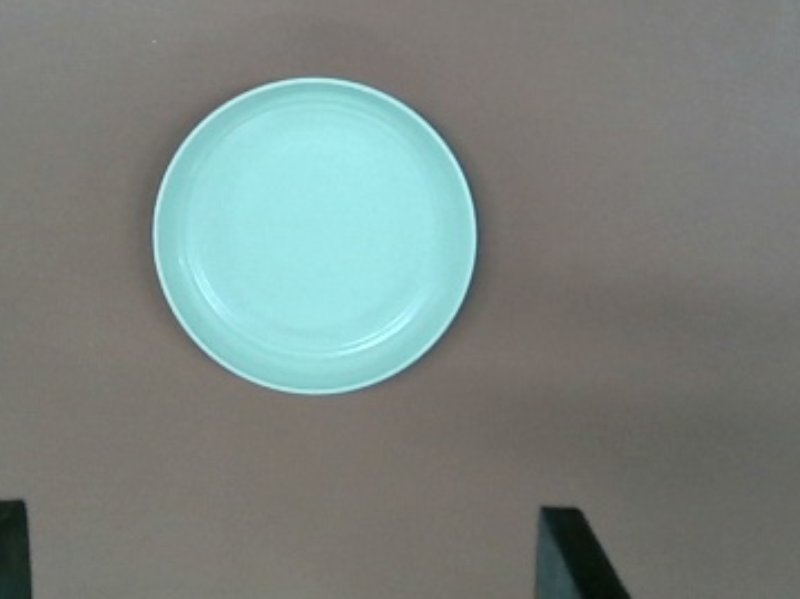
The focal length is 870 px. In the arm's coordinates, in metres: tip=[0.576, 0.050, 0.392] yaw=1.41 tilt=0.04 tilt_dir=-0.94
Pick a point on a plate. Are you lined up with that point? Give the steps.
Plate: at (313, 217)
Where the gripper would land: (342, 216)
Error right in the image ≈ -0.018 m
Error up in the image ≈ -0.001 m
Image right, in the arm's axes = (cos(yaw), sin(yaw)) = (cos(1.41), sin(1.41)) = (0.160, 0.987)
Image up, in the arm's axes = (-sin(yaw), cos(yaw)) = (-0.987, 0.160)
Move = error right × image right + error up × image up = -0.018 × (0.160, 0.987) + (-0.001) × (-0.987, 0.160) = (-0.002, -0.018) m
Target = tip + move = (0.576, 0.050) + (-0.002, -0.018) = (0.574, 0.032) m
Length of the move = √((-0.002)² + (-0.018)²) = 0.018 m
Lined up (within 0.02 m)? 0.018 < 0.02, so yes
